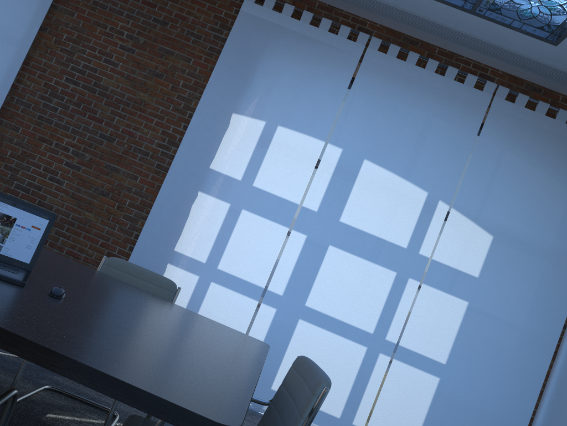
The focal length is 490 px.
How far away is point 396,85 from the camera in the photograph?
4.85 meters

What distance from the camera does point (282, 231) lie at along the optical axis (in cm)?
473

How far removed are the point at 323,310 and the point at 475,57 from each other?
2.95 metres

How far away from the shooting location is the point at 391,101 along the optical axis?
484cm

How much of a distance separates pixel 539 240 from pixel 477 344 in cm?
115

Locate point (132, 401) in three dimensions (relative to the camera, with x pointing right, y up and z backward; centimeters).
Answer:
(-39, -43, -126)

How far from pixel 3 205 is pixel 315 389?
58.7 inches

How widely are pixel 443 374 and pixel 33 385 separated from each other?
3416 millimetres

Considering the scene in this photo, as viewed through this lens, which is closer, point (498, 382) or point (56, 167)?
point (498, 382)

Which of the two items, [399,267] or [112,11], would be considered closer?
[399,267]

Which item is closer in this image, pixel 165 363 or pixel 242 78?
pixel 165 363

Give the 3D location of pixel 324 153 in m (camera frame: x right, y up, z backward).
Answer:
(0.40, 0.77, -4.80)

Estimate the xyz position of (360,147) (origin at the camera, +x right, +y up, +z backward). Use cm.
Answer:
(76, 83, -480)

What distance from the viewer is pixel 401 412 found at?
4.53 meters

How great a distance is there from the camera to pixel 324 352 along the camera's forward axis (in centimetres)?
460

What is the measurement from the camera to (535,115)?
4798mm

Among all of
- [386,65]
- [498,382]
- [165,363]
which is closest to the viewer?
[165,363]

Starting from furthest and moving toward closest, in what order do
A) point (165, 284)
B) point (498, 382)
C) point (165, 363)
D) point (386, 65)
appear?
point (386, 65) > point (498, 382) > point (165, 284) > point (165, 363)

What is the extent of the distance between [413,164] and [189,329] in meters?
3.13

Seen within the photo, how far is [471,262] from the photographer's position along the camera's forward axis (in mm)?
4661

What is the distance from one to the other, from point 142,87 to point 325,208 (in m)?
2.23

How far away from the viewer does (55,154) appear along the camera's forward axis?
4.92 metres

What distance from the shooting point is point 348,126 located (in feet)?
15.8
